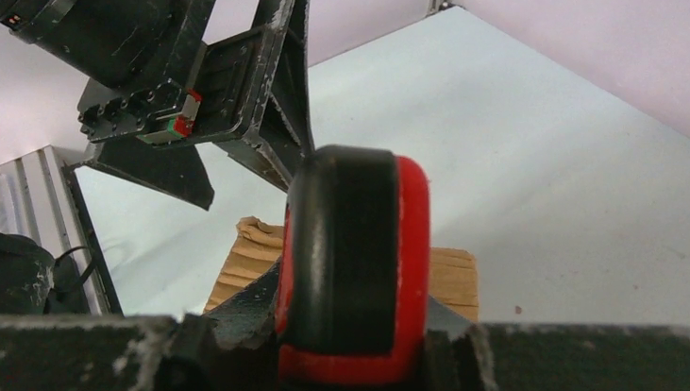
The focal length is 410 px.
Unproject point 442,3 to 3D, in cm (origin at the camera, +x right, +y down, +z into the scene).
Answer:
(19.0, -37.7, 80.3)

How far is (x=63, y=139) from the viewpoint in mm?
577

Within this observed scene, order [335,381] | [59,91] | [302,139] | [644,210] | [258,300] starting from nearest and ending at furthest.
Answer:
[335,381] → [258,300] → [302,139] → [644,210] → [59,91]

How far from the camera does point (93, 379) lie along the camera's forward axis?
3.1cm

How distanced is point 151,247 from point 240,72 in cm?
37.1

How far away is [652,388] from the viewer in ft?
0.10

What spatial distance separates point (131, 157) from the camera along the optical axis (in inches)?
9.03

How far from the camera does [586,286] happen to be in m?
0.42

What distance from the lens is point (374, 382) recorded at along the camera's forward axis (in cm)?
6.4

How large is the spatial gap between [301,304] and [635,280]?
1.571 feet

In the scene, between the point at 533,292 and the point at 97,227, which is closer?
the point at 533,292

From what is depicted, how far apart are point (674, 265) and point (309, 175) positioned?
513mm

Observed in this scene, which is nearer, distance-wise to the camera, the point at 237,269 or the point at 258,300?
the point at 258,300

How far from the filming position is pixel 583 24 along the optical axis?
60.4 cm

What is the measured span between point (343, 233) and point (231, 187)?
47.3cm

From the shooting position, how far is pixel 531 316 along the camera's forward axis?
1.324 feet

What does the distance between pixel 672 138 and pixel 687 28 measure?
0.14 meters

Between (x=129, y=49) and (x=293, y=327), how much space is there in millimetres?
153

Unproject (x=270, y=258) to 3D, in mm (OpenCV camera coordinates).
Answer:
(-40, 34, 217)

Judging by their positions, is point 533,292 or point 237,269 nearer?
point 237,269

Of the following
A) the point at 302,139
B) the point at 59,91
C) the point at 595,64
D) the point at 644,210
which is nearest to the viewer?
the point at 302,139

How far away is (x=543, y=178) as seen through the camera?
0.51m

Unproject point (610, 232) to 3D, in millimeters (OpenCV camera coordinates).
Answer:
(298, 42, 461)
